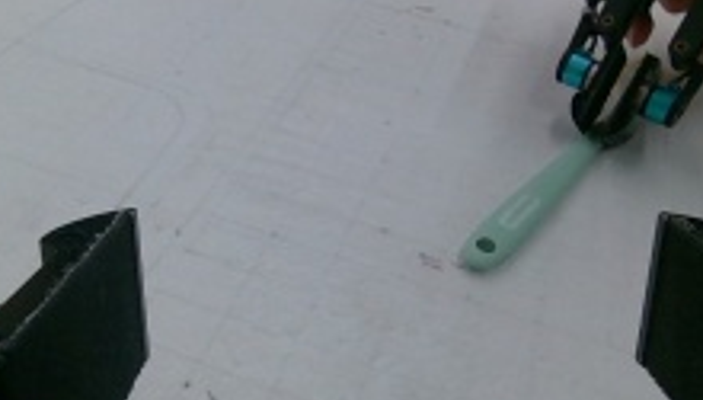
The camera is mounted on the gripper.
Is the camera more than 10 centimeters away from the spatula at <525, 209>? Yes.
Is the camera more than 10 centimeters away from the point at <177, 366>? Yes.
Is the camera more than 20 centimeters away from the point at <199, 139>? Yes.
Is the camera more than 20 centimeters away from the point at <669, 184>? Yes.
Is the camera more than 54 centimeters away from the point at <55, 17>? No.
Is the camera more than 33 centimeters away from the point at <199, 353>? No.
